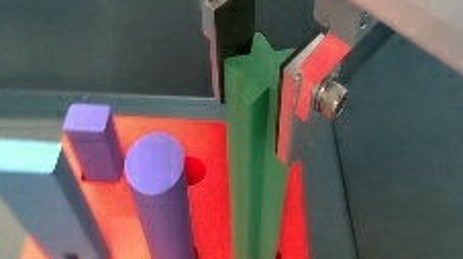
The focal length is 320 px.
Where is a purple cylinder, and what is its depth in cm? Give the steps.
Pixel: (153, 168)
Opposite edges: (138, 214), (189, 208)
Size in the image = √((189 − 138)² + (214 − 208)²) = 51 px
Actual size ≈ 2.9 cm
Depth = focal length × actual size / size in the image = 320 × 2.9 / 51 = 18.2 cm
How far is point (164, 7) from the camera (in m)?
0.35
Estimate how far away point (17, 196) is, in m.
0.18
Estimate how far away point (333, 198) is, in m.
0.35
